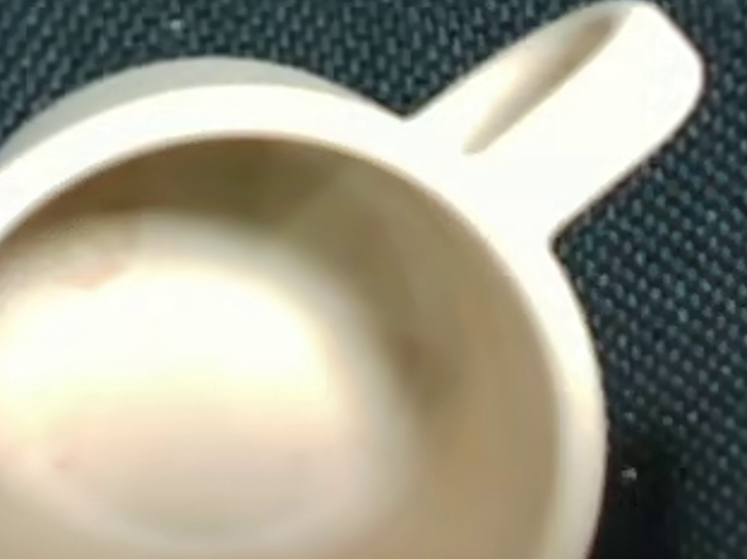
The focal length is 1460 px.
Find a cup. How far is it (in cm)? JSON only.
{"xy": [231, 416], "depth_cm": 13.6}
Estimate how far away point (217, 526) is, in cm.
13.5
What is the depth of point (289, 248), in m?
0.132
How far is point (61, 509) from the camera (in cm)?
13.2
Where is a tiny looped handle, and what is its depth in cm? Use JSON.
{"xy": [594, 92], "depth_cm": 10.6}
